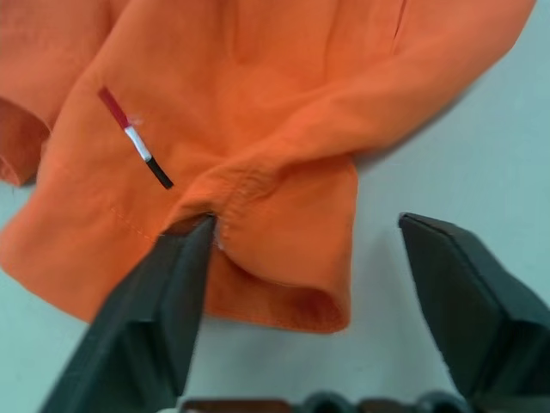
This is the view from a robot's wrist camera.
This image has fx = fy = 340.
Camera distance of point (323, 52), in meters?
0.127

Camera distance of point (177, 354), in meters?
0.070

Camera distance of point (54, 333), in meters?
0.117

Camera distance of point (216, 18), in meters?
0.122

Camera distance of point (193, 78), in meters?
0.116

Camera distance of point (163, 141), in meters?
0.111

